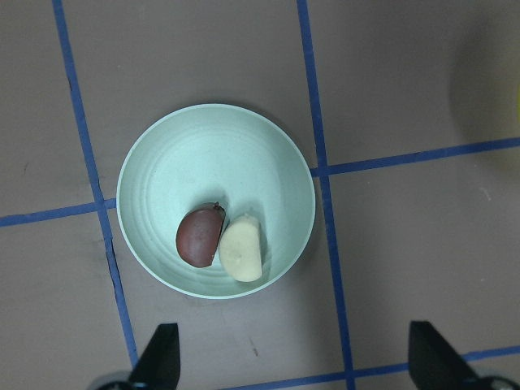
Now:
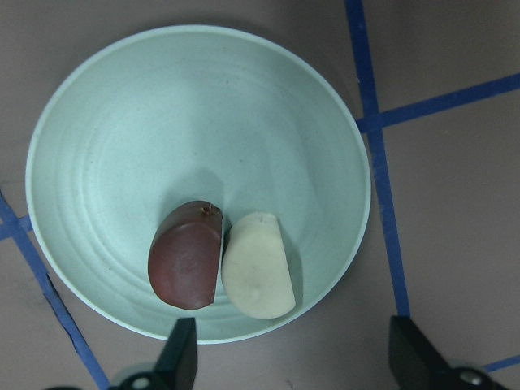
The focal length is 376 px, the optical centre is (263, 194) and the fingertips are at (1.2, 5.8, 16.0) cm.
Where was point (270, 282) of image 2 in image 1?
[247, 254]
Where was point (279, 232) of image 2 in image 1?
[258, 227]
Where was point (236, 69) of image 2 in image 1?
[245, 130]
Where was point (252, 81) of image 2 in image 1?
[253, 138]
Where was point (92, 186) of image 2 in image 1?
[152, 186]
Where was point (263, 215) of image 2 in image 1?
[250, 217]
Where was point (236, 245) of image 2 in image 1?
[230, 228]
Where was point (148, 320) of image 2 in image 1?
[168, 276]
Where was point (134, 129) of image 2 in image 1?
[183, 156]
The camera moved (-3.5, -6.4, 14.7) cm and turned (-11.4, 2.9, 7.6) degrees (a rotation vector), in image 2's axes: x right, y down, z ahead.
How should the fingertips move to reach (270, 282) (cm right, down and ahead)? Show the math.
Same point in image 1: (247, 254)
Lens distortion: small
Without the rotation = (247, 254) rotated by (11.4, -2.9, -7.6) degrees = (231, 182)
Shift in y = 182 − 282 = -100 px
Pixels from centre = 182 − 194 = -12 px
Depth = (focal length × move down − pixels from centre × move ahead) ÷ shift = (376 × (-6.4) − (-12) × 14.7) ÷ (-100) = (-2406.4 − (-176.4)) ÷ (-100) = -2230 ÷ (-100) = 22.3 cm
Right of the camera = (x − centre x) × depth ÷ focal length = (270 − 263) × 22.3 ÷ 376 = 0.4 cm
Down from the camera = (y − centre y) × depth ÷ focal length = (282 − 194) × 22.3 ÷ 376 = 5.2 cm
Offset = (right, down, depth) − fingertips = (0.4, 5.2, 22.3) − (1.2, 5.8, 16.0) = (-0.8, -0.6, 6.3) cm
Would closing now pinch that exact spot? no
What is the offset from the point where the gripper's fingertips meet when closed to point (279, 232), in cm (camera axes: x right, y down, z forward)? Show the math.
Same point in image 1: (258, 227)
Lens distortion: small
Without the rotation = (258, 227) rotated by (11.4, -2.9, -7.6) degrees = (238, 154)
Shift in y = 154 − 232 = -78 px
Pixels from centre = 154 − 194 = -40 px
Depth = (focal length × move down − pixels from centre × move ahead) ÷ shift = (376 × (-6.4) − (-40) × 14.7) ÷ (-78) = (-2406.4 − (-588)) ÷ (-78) = -1818.4 ÷ (-78) = 23.3 cm
Right of the camera = (x − centre x) × depth ÷ focal length = (279 − 263) × 23.3 ÷ 376 = 1.0 cm
Down from the camera = (y − centre y) × depth ÷ focal length = (232 − 194) × 23.3 ÷ 376 = 2.4 cm
Offset = (right, down, depth) − fingertips = (1.0, 2.4, 23.3) − (1.2, 5.8, 16.0) = (-0.2, -3.4, 7.3) cm
Would closing now pinch that exact spot? no
